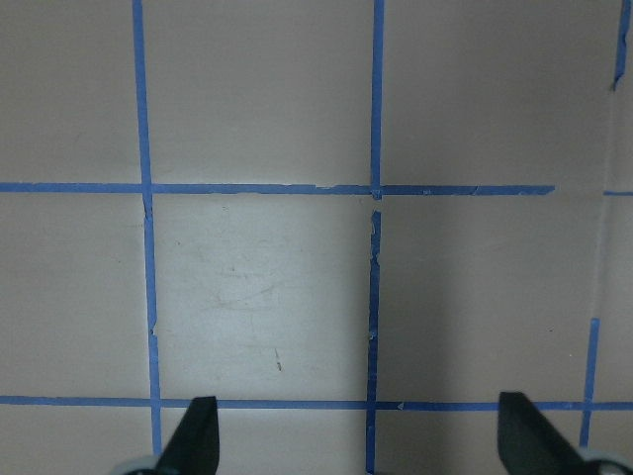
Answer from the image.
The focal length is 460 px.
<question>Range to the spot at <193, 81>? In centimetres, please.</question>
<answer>46.9 cm</answer>
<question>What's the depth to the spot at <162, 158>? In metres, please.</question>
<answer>0.480 m</answer>
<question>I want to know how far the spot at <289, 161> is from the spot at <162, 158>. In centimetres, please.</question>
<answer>13.2 cm</answer>
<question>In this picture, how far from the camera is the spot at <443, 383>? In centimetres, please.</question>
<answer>50.9 cm</answer>
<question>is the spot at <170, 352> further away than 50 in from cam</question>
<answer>no</answer>
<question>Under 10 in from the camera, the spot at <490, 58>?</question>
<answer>no</answer>
